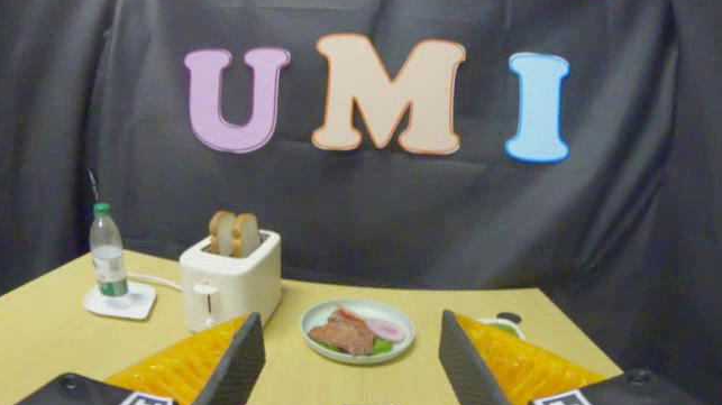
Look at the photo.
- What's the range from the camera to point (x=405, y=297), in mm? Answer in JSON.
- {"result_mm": 769}
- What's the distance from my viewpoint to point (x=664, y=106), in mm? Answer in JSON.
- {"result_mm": 710}
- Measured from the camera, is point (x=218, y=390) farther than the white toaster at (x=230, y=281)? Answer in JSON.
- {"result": false}
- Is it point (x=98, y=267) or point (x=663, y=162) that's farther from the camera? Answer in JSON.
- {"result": "point (x=663, y=162)"}
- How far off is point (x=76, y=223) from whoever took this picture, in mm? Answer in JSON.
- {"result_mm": 863}
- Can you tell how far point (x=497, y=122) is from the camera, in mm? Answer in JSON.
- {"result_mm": 810}
